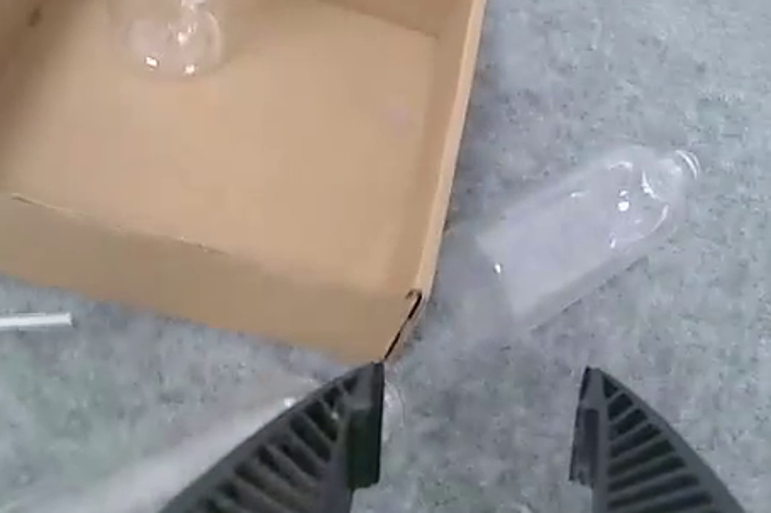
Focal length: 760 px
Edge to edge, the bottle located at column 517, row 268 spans 4.4 cm.
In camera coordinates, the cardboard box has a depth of 27.0 cm.
